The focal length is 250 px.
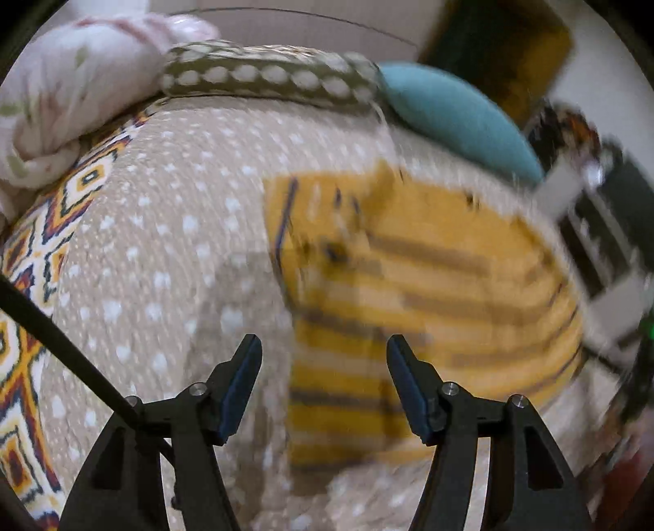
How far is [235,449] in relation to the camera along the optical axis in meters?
0.118

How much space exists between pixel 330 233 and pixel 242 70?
0.352 m

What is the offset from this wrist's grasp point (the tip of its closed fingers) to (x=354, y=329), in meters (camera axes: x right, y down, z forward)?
(0.021, 0.004, 0.044)

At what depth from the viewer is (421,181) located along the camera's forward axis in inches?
12.20

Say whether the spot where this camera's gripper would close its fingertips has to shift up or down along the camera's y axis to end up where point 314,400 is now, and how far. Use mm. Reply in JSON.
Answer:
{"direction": "down", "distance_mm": 45}

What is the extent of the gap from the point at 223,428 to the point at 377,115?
1.804 feet

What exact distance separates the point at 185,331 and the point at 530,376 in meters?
0.320

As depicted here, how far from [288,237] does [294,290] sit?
0.043 m

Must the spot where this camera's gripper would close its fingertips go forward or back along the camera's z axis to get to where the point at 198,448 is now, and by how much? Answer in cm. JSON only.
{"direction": "back", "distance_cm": 8.2}

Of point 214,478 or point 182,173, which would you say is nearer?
point 214,478

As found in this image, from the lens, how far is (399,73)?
35.3cm

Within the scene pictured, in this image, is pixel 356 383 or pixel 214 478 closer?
pixel 214 478

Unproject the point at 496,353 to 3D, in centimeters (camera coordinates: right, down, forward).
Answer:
(16.3, 7.5, 19.1)

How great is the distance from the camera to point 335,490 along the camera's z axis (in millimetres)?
116

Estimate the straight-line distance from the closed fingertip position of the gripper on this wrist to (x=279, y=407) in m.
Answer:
0.057

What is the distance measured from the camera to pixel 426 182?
31.3 centimetres

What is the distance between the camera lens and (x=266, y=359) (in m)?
0.156

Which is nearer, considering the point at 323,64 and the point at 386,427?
the point at 386,427

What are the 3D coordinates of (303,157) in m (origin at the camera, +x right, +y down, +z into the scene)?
(-0.026, -0.146, 0.290)

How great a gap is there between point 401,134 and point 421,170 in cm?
11.7

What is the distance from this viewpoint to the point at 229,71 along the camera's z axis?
300 millimetres

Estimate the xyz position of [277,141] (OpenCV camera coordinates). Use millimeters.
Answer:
(-63, -176, 298)

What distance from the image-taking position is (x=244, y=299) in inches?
6.85

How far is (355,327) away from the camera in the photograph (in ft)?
0.576

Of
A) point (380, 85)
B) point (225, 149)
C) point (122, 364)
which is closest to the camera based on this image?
point (122, 364)

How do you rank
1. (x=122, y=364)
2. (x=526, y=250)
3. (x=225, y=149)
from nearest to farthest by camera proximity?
(x=122, y=364)
(x=225, y=149)
(x=526, y=250)

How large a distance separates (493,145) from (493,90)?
271.1 cm
